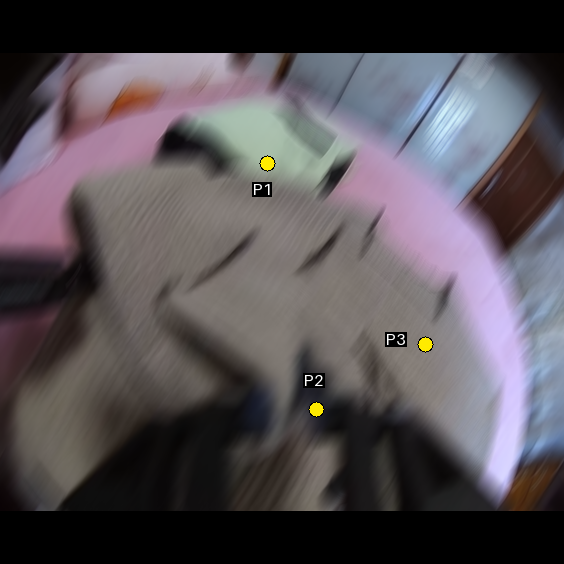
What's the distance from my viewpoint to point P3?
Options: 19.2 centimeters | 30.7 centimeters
19.2 centimeters
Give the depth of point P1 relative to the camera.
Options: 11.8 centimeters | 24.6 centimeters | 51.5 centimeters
24.6 centimeters
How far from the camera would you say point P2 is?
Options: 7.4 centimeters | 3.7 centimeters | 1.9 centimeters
7.4 centimeters
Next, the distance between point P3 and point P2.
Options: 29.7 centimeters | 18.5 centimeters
18.5 centimeters
